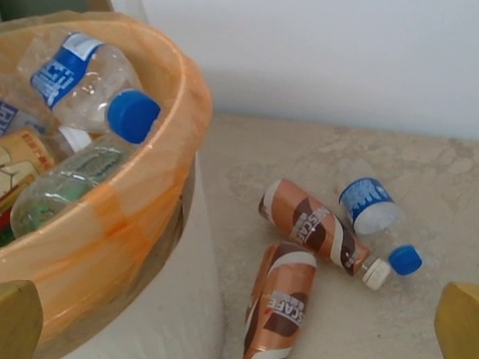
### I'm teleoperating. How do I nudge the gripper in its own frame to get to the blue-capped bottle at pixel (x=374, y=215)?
15.5 cm right, 19.1 cm down, 30.9 cm forward

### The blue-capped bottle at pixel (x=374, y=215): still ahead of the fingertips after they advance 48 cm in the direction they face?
No

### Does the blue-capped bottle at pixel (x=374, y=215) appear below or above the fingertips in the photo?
Above

